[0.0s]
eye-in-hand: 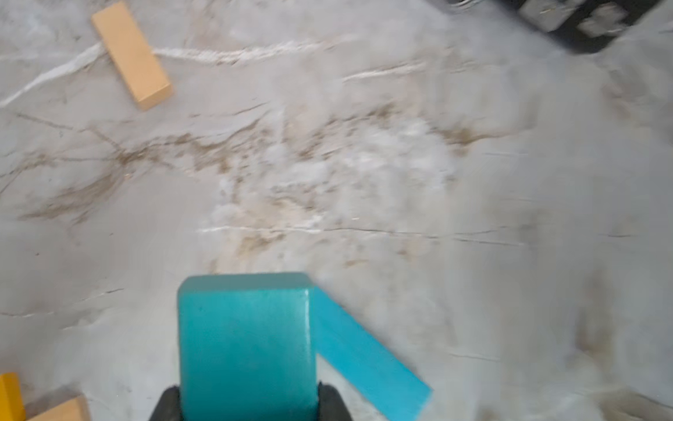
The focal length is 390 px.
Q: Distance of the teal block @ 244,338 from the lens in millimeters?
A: 84 mm.
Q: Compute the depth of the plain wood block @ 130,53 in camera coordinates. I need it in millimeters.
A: 271 mm.
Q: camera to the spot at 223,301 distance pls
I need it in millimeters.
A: 82 mm.
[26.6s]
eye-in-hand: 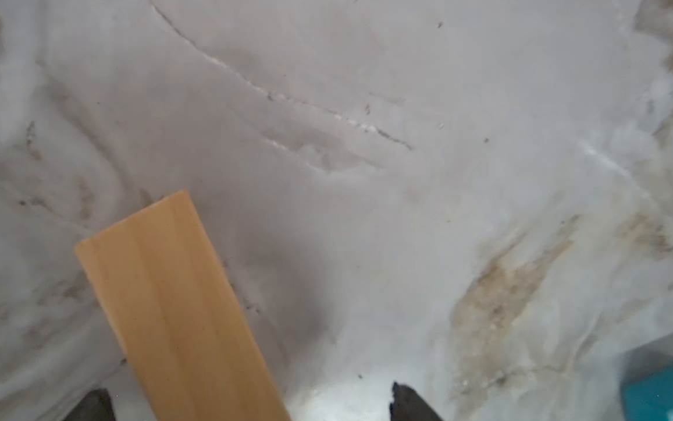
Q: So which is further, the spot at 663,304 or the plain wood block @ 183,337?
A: The spot at 663,304.
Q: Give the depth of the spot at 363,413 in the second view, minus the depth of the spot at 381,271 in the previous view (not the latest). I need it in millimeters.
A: -155 mm.
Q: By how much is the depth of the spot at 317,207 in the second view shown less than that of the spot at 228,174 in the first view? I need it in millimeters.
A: 159 mm.
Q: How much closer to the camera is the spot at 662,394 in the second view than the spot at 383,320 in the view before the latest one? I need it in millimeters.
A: 116 mm.
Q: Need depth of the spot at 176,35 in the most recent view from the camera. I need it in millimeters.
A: 98 mm.
